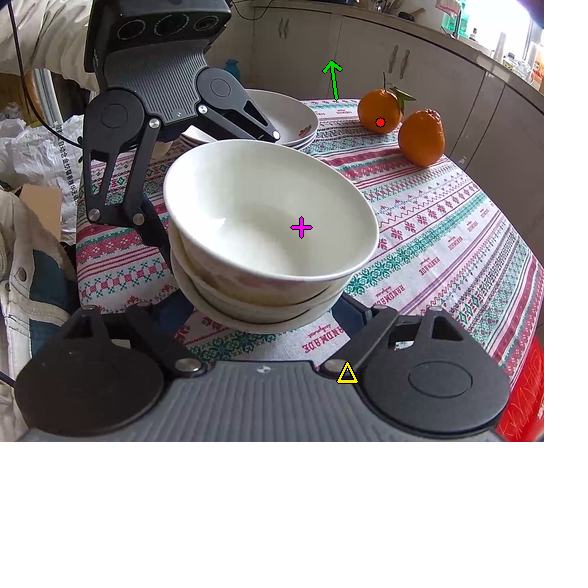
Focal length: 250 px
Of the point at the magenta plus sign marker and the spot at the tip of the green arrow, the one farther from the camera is the spot at the tip of the green arrow.
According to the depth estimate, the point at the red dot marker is 36.8 cm from the camera.
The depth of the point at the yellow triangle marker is 5.4 cm.
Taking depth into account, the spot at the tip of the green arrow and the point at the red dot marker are 102.7 cm apart.
